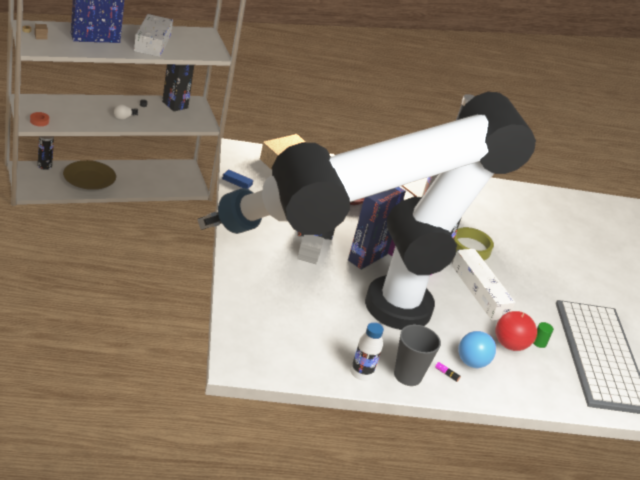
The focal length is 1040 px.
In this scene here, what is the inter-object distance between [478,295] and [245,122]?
2.443 meters

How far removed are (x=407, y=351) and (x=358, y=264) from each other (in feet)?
1.135

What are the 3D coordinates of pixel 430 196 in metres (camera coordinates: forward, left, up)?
(1.898, -0.202, 0.080)

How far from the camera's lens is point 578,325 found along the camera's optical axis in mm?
2112

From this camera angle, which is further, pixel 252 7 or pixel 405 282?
pixel 252 7

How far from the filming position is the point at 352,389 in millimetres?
1852

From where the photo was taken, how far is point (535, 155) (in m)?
4.681

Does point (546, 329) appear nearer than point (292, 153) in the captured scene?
No

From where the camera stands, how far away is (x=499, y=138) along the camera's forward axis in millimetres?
1786

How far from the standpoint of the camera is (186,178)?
12.960ft

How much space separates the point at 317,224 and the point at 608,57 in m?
4.540

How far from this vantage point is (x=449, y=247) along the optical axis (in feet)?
6.288

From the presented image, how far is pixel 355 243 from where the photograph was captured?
6.975 feet

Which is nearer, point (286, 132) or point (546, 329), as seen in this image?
point (546, 329)

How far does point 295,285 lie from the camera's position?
2.058 metres

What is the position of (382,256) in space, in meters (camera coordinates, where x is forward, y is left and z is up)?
(2.187, -0.132, -0.035)

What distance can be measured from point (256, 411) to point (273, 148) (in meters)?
1.010
